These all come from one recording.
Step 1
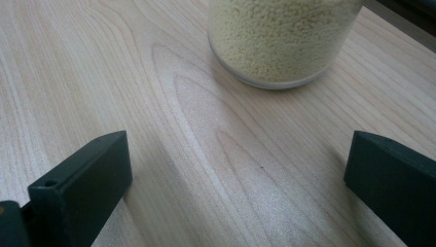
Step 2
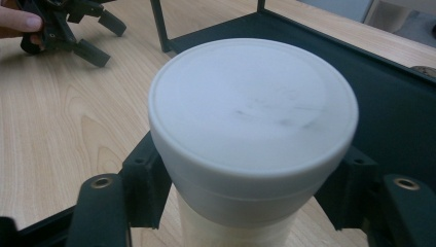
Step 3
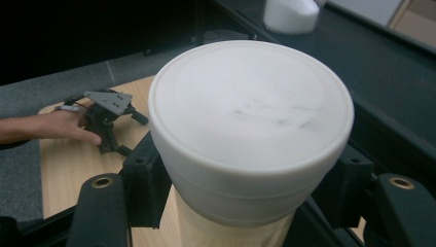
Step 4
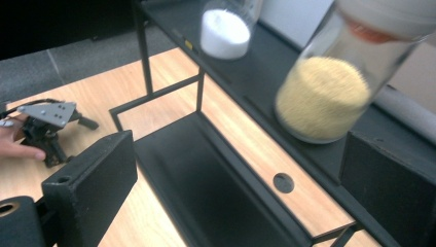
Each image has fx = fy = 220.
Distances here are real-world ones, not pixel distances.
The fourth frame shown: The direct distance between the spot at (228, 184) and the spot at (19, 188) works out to 41.9 cm.
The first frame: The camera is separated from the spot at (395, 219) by 5.2 cm.
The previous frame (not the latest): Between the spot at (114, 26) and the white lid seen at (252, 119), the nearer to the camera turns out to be the white lid seen at (252, 119).
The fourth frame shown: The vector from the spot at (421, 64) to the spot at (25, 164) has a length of 154.5 cm.
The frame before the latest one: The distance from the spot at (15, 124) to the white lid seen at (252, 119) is 53.1 cm.
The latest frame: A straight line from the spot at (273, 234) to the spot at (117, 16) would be 142.6 cm long.
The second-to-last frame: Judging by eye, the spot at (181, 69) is 7.2 cm from the camera.
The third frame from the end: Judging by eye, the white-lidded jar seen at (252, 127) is 5.8 cm from the camera.
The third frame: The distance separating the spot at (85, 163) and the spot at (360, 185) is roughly 53.5 cm.
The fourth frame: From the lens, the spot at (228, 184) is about 49.0 cm away.
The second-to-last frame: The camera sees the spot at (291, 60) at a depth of 7.6 cm.
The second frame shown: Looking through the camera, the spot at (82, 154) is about 20.9 cm away.
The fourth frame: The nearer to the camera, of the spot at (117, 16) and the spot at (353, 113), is the spot at (353, 113).
